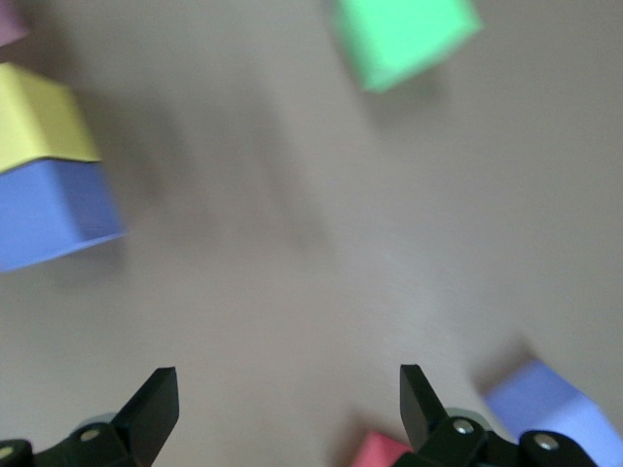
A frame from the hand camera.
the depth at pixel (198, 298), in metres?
Roughly 0.311 m.
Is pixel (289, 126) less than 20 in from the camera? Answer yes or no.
Yes.
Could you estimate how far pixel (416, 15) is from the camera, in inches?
Roughly 8.9 in.
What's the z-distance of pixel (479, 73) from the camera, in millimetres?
Roughly 289 mm.
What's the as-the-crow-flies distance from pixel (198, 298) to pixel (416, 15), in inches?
Roughly 10.2 in.
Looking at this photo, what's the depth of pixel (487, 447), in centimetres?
Roughly 9.8 cm.
